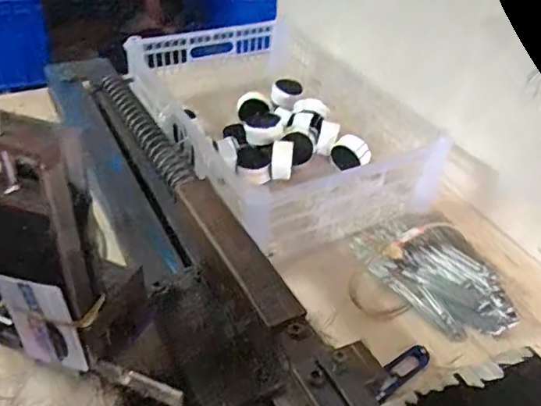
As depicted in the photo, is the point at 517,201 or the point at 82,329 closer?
the point at 82,329

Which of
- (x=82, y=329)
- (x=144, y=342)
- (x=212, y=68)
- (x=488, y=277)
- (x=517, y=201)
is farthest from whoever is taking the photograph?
(x=212, y=68)

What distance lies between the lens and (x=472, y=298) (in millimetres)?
549

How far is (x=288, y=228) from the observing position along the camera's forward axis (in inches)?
22.26

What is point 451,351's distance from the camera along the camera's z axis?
1.712 feet

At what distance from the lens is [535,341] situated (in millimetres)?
534

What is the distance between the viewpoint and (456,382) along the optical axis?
0.486m

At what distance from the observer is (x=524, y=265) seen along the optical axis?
62.2 cm

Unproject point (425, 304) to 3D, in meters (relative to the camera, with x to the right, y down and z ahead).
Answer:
(0.164, 0.108, 0.558)

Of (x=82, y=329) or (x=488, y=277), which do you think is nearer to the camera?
(x=82, y=329)

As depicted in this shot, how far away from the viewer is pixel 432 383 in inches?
19.17

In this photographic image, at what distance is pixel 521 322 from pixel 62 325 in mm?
450

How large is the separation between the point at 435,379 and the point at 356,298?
0.356 ft

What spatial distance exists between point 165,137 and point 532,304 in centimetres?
48.4

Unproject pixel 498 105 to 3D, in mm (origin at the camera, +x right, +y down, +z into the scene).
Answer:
(262, -113, 606)

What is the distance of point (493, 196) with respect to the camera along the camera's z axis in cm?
64.6

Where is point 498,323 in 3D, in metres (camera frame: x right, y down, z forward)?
(0.231, 0.122, 0.534)

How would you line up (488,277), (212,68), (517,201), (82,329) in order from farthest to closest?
(212,68) → (517,201) → (488,277) → (82,329)

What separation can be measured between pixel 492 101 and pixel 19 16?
1.305m

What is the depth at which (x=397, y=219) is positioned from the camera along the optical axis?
65.9 cm

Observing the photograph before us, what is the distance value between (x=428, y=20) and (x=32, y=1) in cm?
115.7

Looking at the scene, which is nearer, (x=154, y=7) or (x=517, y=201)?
(x=517, y=201)

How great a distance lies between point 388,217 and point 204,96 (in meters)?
0.373
